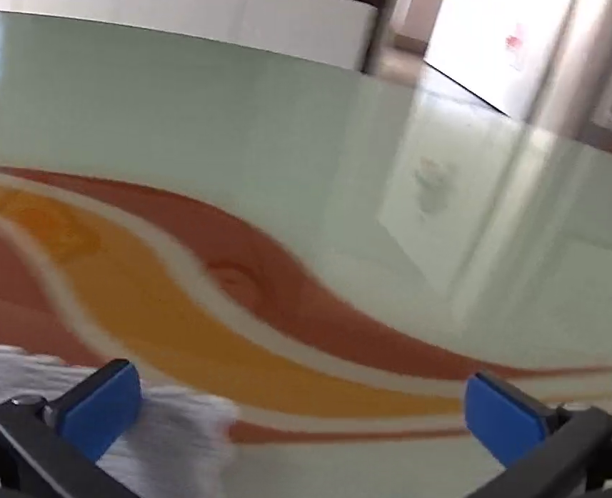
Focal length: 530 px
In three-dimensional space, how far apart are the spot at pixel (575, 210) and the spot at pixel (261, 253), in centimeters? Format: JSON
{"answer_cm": 23.7}

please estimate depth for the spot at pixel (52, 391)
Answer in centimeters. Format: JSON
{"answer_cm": 13.5}

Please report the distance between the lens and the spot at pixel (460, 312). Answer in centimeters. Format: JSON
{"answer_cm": 21.2}

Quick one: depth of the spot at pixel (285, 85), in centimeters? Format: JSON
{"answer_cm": 38.8}

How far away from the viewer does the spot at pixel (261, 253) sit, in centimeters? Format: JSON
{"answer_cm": 21.4}

